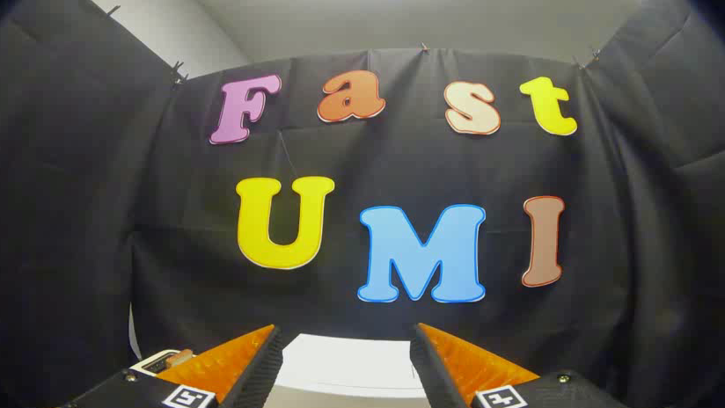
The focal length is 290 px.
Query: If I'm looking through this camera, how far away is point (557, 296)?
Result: 65.6 cm
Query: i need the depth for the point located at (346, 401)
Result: 35.3 cm
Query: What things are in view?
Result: Colorful letters, black cloth, two orange gripper fingers with black-and-white markers, and a white surface are in view.
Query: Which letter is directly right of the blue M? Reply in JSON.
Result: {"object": "brown letter I", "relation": "right of", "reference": "blue letter M"}
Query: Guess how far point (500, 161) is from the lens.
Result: 75.9 cm
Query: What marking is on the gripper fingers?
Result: Each finger has a square black-and-white marker near its base.
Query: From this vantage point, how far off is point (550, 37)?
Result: 139.2 cm
